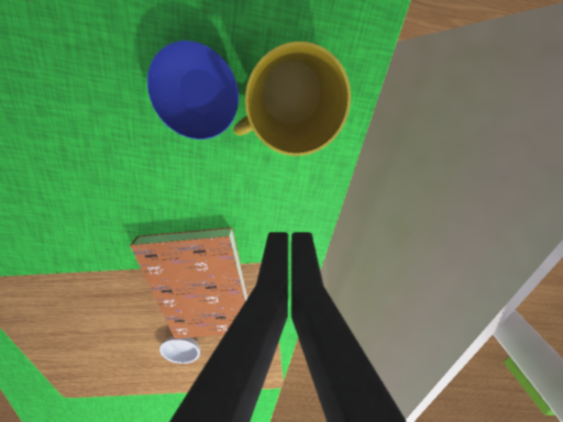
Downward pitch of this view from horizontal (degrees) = 61
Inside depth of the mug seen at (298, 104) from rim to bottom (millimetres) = 115
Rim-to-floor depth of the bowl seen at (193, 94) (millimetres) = 31
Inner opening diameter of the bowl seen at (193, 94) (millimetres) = 103
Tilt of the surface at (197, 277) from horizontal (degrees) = 0
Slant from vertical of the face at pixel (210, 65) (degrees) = 53
